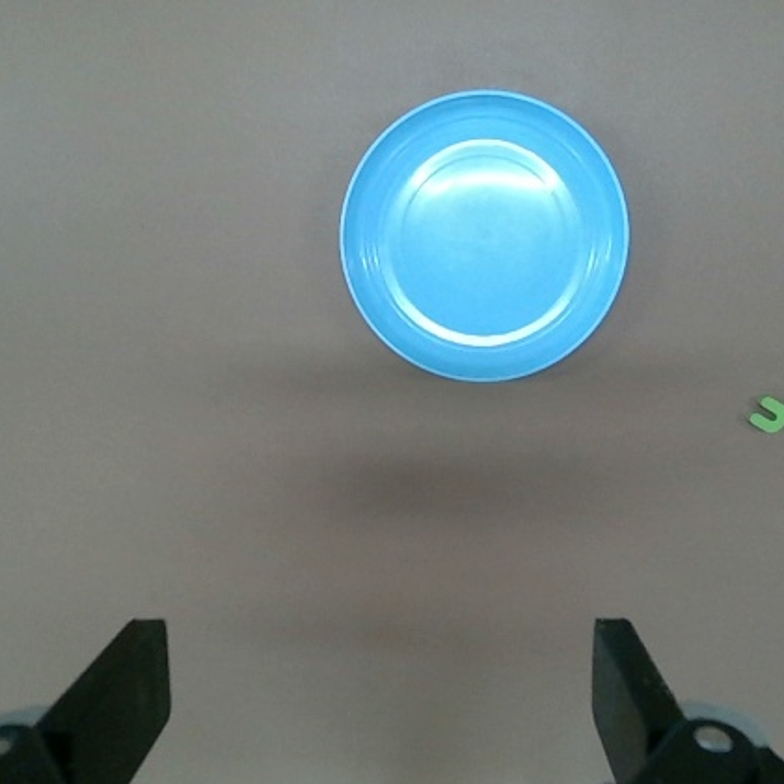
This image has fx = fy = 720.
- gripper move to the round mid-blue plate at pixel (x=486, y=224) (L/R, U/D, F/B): 5 centimetres to the right, then 13 centimetres up, then 36 centimetres forward.
